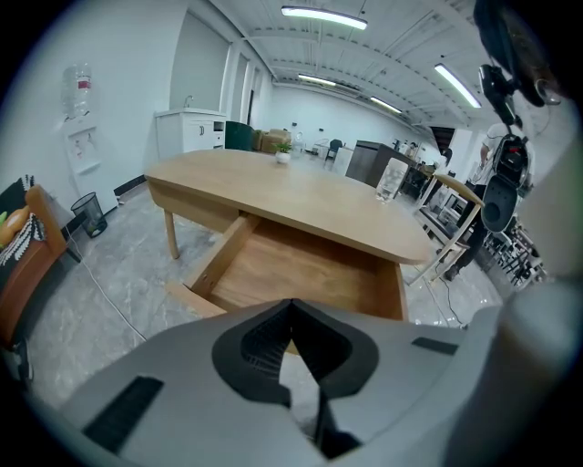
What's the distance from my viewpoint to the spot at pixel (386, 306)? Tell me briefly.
215 mm.

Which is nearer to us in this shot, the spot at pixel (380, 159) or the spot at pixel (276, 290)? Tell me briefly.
It looks like the spot at pixel (276, 290) is nearer.

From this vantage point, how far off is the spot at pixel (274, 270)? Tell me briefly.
It's 262 mm away.

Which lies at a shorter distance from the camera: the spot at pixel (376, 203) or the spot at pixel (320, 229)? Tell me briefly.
The spot at pixel (320, 229), by the look of it.

